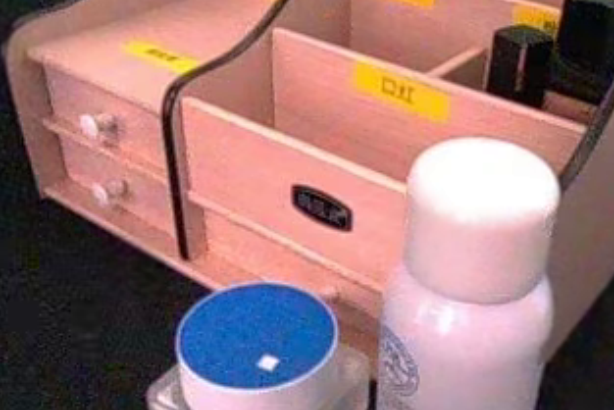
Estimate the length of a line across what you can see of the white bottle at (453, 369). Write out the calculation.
Real size: about 4.1 cm
Opposite edges: (379, 359), (539, 382)
Apparent size = sqrt((539 - 379)^2 + (382 - 359)^2) = 162 px
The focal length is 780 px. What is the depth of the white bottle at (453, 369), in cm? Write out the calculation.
Depth = focal length * real size / apparent size = 780 * 4.1 / 162 = 19.7 cm
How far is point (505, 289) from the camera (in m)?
0.18
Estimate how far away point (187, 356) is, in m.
0.25
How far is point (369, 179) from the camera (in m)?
0.28
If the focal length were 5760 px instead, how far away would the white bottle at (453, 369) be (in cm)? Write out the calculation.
Depth = focal length * real size / apparent size = 5760 * 4.1 / 162 = 145.8 cm
